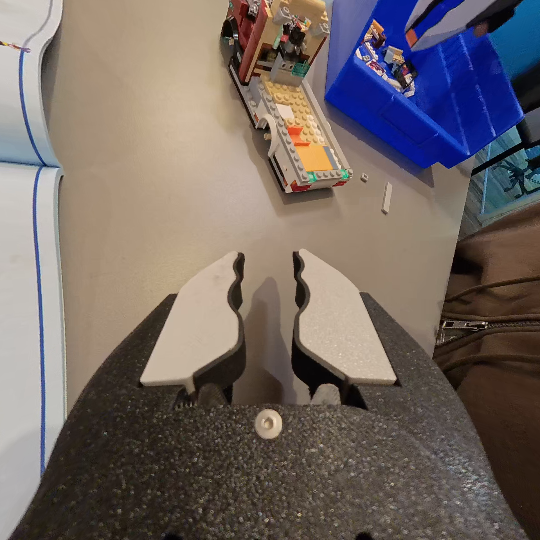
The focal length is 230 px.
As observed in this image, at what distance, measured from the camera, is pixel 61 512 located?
0.039 m

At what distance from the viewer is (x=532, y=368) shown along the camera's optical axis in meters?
0.166

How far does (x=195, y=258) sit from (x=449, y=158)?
347 mm

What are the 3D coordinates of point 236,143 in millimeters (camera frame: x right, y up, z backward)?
(-28, 107, -191)

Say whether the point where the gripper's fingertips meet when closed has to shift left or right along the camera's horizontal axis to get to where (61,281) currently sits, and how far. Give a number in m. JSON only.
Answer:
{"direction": "left", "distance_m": 0.097}

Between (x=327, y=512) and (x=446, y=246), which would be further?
(x=446, y=246)

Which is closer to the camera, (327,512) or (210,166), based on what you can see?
(327,512)

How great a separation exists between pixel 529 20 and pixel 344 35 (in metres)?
0.715

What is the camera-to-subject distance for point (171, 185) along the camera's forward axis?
0.154 metres

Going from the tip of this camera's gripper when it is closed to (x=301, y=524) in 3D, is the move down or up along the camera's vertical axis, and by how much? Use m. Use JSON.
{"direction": "down", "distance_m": 0.052}

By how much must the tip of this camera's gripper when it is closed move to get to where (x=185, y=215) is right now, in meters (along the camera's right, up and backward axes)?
(-0.056, 0.027, -0.008)

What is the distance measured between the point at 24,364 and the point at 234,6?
0.946 ft

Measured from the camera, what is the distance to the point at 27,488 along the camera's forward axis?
8.6 centimetres

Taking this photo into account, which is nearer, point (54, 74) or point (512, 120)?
point (54, 74)

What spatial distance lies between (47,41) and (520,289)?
0.381 metres

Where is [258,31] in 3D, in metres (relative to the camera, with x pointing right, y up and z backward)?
(-0.009, 0.180, -0.171)

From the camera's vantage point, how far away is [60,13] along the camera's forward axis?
149 mm

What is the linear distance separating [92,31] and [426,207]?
0.377 metres

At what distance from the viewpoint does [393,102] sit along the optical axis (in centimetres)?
24.9

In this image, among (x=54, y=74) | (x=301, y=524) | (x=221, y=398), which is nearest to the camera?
(x=301, y=524)

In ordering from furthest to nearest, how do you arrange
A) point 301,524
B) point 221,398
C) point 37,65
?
1. point 37,65
2. point 221,398
3. point 301,524

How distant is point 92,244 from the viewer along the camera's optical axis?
0.123 meters

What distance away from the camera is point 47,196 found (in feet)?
0.350

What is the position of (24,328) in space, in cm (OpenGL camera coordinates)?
(-10.4, -2.5, -9.6)

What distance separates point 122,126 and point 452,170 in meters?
0.476

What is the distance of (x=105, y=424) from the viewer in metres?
0.053

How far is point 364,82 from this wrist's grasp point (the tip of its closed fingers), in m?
0.232
